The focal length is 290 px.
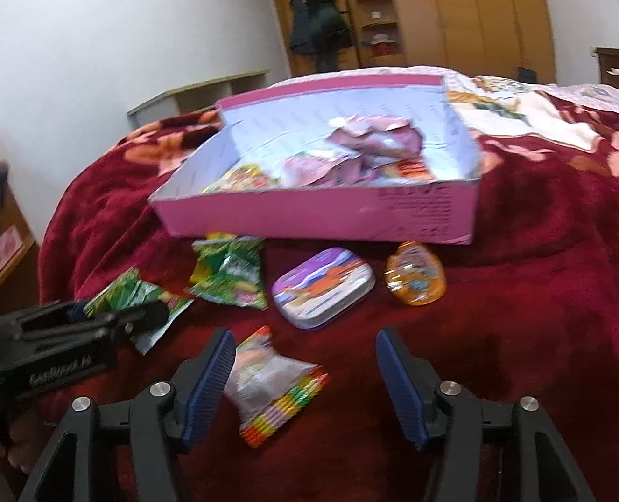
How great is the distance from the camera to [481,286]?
155mm

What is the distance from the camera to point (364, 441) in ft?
0.345

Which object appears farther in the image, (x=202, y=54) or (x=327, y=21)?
(x=327, y=21)

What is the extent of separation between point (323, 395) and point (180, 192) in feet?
0.816

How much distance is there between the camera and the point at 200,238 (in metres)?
0.264

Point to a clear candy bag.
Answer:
[272, 393]

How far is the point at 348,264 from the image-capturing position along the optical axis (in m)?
0.187

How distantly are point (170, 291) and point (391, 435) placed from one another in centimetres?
20.2

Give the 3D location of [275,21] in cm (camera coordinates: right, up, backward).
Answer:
(-40.1, 278.1, -264.2)

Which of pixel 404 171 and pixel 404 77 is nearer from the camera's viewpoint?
pixel 404 171

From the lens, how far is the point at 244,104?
314 mm

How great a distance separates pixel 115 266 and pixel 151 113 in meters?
1.487

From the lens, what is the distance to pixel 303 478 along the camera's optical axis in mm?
96

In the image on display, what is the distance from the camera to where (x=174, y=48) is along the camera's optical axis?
1514mm

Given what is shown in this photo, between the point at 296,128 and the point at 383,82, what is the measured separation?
12.0 cm

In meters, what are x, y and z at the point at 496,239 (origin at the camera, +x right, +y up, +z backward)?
(0.138, 0.009, -0.180)

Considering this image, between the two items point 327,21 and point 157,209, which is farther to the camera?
point 327,21

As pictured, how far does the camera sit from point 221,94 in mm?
1646
